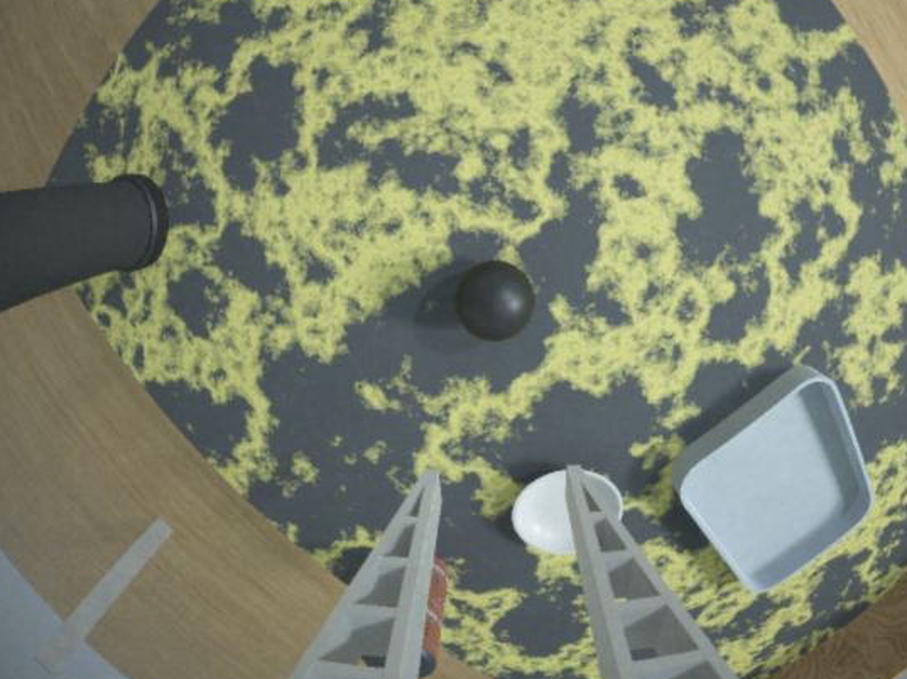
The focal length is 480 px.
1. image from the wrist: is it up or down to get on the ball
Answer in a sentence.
Move up in the image.
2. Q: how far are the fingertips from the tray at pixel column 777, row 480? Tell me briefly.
Something like 15.2 inches.
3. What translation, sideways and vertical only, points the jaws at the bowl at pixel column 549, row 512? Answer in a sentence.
Shift 1.7 inches to the right and 7.4 inches down.
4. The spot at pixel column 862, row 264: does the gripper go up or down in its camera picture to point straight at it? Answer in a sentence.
The gripper should go up.
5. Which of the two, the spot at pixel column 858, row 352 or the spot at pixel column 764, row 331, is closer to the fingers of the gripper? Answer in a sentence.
I'd say the spot at pixel column 764, row 331.
